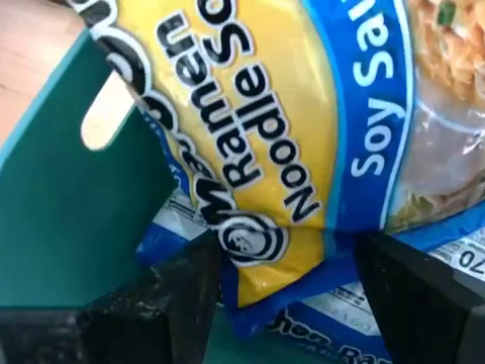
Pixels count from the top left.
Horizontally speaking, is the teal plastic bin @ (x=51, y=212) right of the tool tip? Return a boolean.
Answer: false
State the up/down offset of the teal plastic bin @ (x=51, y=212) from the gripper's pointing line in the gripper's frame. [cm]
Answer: up: 2.0 centimetres
